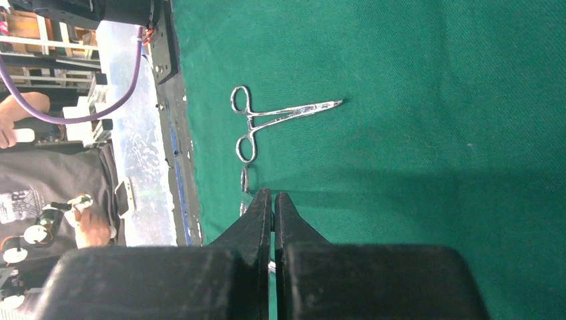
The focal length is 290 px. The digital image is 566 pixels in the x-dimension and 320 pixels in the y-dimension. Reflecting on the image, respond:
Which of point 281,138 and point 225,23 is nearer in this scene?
point 281,138

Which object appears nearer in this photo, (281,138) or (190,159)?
(281,138)

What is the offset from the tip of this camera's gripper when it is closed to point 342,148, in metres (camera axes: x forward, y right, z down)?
(0.016, 0.039, -0.027)

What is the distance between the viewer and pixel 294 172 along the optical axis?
0.202m

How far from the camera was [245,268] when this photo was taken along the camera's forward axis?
4.3cm

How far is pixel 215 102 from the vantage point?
0.282 meters

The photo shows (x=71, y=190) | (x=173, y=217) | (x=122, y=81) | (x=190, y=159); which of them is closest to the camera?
(x=190, y=159)

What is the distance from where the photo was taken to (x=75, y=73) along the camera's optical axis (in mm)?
3863

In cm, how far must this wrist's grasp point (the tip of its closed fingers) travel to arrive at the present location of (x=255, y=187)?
9.6

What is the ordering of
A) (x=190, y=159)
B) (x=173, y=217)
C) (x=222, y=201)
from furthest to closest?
(x=173, y=217) > (x=190, y=159) > (x=222, y=201)

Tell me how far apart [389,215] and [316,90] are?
3.27 inches

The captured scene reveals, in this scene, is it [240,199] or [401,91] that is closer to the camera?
[401,91]

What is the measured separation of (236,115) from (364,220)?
0.480 feet

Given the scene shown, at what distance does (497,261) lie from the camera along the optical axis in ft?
0.366

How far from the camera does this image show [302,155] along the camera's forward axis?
0.632 ft

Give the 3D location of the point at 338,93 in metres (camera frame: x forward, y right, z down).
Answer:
(0.162, 0.033, -0.039)

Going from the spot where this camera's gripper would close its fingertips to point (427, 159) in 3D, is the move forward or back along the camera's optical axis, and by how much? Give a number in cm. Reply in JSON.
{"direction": "back", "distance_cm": 2.2}

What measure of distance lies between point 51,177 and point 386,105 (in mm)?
1106

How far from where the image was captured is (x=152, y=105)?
44.3 cm

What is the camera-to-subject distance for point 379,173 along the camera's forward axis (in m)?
0.148

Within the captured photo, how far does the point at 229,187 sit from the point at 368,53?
184 millimetres

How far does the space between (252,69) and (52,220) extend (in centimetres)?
92.9

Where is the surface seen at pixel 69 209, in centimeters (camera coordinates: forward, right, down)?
(86.2, -63.3, 13.9)

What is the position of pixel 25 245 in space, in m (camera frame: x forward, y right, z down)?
(0.831, -0.740, 0.239)

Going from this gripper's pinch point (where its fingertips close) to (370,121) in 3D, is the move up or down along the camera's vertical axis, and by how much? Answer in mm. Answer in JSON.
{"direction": "up", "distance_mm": 40}

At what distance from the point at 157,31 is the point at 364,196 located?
0.349 m

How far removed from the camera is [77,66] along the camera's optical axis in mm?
3540
